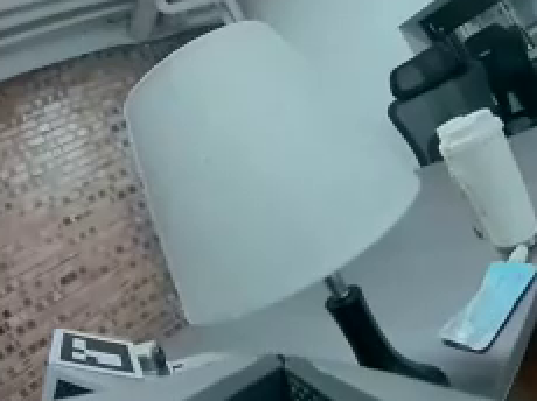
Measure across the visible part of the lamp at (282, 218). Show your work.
Real size ≈ 18.3 cm
Endpoints: (164, 250), (416, 183)
Apparent size = sqrt((416 - 164)^2 + (250 - 183)^2) = 261 px
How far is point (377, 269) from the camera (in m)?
0.641
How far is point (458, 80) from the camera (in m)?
1.511
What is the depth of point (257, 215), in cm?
20.7
